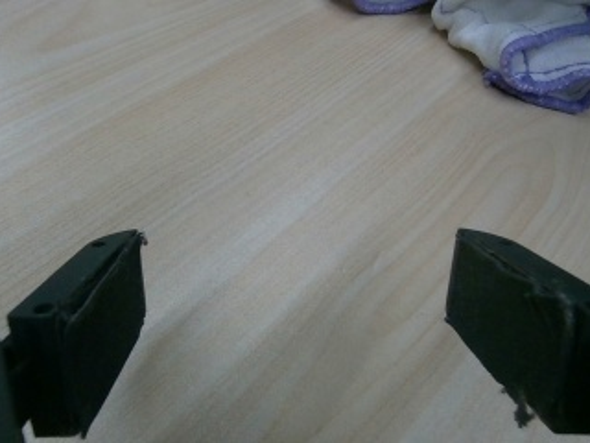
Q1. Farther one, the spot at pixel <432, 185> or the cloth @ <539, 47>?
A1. The cloth @ <539, 47>

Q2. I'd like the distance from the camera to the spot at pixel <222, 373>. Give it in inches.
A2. 4.3in

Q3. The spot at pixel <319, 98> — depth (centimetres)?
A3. 17.6cm

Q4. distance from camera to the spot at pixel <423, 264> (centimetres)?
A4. 14.0cm

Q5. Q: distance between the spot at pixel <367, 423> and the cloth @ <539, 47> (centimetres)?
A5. 18.6cm

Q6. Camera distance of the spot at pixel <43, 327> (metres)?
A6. 0.057m

